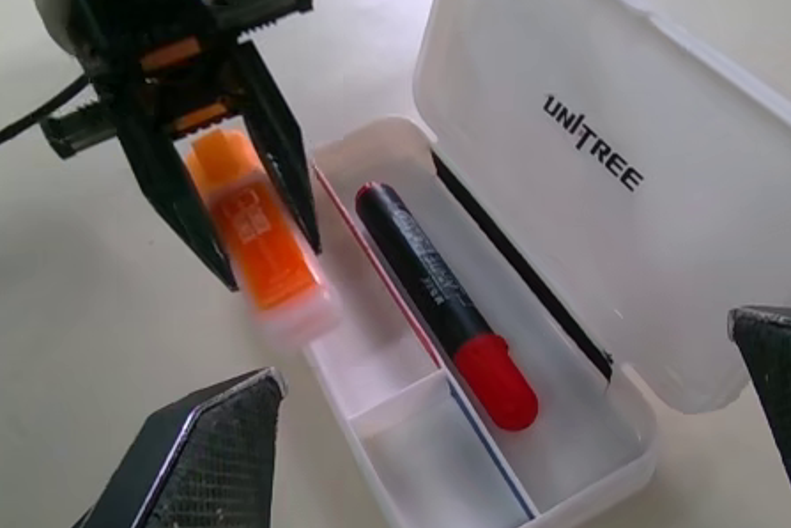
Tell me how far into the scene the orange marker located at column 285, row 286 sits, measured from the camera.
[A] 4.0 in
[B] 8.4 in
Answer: B
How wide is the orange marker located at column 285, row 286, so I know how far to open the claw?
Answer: 0.9 in.
